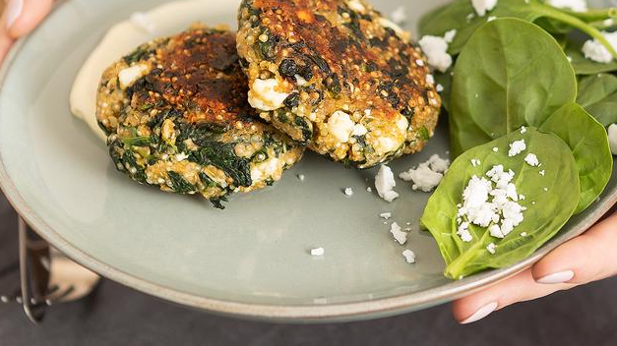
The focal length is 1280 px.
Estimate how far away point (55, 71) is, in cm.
56.2
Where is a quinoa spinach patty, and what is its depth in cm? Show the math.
Pixel: (190, 118)
Endpoints: (111, 65), (277, 179)
Apparent size = sqrt((277 - 111)^2 + (179 - 65)^2) = 201 px
Actual size: about 7.9 cm
Distance from the camera = focal length * actual size / apparent size = 1280 * 7.9 / 201 = 50.3 cm
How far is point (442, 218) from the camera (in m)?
0.485
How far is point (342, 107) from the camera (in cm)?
49.9
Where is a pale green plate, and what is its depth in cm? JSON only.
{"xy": [292, 208], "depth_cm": 50.5}
